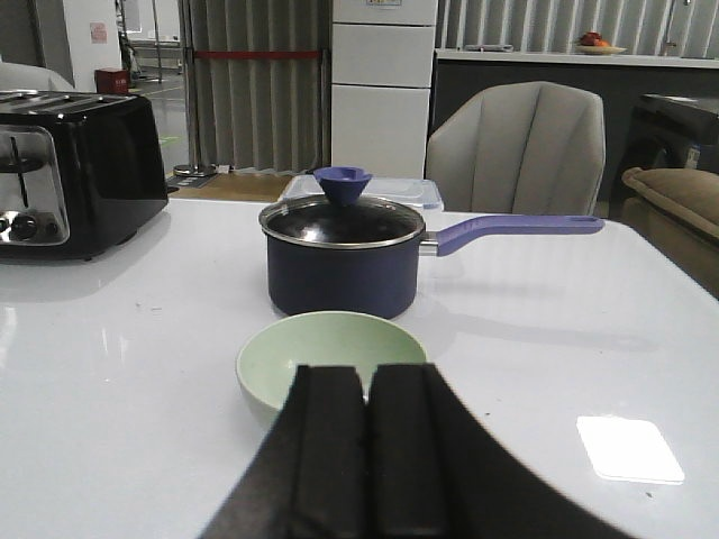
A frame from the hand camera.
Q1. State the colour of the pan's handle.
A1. The pan's handle is purple-blue.

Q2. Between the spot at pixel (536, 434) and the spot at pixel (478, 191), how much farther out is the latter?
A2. approximately 124.5 centimetres

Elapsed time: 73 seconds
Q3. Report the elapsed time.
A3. 73 seconds

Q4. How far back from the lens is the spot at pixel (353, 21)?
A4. approximately 328.0 centimetres

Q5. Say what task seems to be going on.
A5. The gripper seems to be approaching the pale green bowl, perhaps to pick it up.

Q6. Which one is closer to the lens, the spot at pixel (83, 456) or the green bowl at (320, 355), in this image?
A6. the spot at pixel (83, 456)

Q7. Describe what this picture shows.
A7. A dark gripper reaches over a white table holding a pale green bowl, a lidded dark blue pan and a black and silver toaster, with chairs and cabinets in the background.

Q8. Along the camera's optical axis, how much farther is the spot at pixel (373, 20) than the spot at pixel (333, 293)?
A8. approximately 273.2 centimetres

